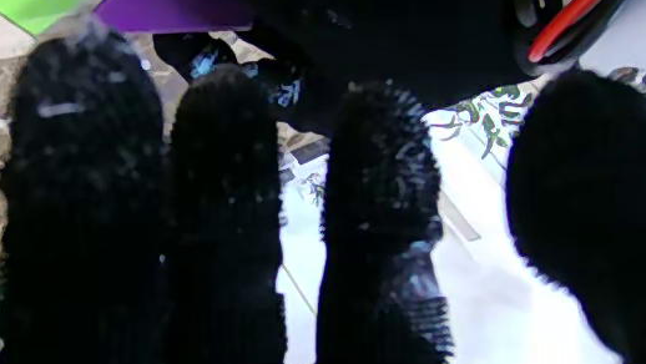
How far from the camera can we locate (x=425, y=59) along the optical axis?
221 millimetres

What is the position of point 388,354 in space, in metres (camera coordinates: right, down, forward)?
(0.009, 0.026, 0.107)

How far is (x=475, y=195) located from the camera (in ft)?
2.405

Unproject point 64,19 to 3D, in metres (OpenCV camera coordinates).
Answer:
(-0.108, -0.069, 0.273)

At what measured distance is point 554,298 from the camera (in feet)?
2.336

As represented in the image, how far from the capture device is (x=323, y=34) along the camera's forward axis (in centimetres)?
22.1

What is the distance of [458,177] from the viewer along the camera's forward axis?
0.734 m

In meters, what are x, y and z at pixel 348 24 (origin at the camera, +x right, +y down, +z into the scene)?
(0.006, -0.048, 0.217)

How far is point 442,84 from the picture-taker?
0.228 metres

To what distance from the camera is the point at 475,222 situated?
0.716m

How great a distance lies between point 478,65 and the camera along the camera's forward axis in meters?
0.220

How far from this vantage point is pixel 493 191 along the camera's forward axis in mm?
744
